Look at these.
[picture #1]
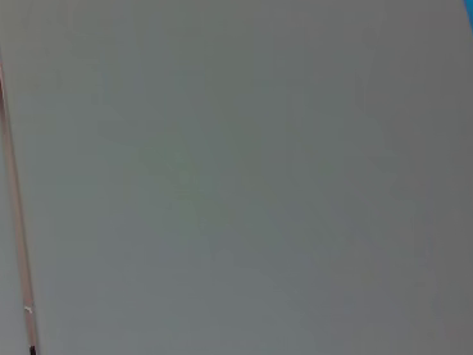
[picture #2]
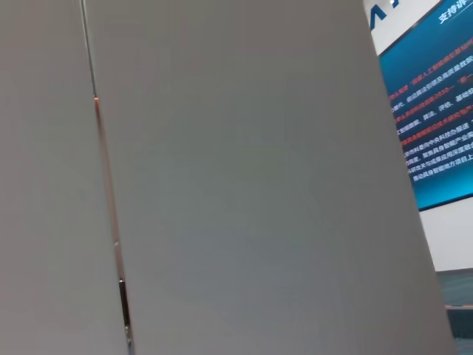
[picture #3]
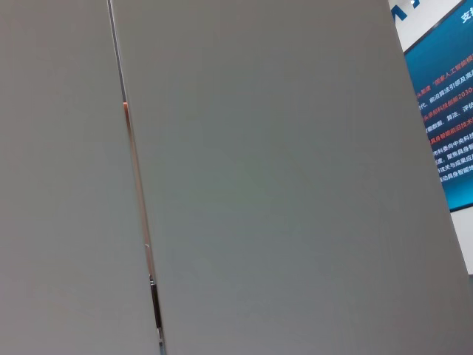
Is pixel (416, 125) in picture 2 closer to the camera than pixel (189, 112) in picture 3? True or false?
False

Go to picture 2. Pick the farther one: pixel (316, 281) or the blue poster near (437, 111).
blue poster near (437, 111)

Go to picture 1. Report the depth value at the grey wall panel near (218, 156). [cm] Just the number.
54.5

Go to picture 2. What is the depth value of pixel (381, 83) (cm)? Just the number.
65.1

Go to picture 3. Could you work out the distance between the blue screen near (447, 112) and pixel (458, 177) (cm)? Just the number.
119.0

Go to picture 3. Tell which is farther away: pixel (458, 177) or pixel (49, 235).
pixel (458, 177)

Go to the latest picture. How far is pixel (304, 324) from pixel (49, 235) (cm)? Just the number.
28.2

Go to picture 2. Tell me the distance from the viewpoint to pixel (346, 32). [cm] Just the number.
63.9

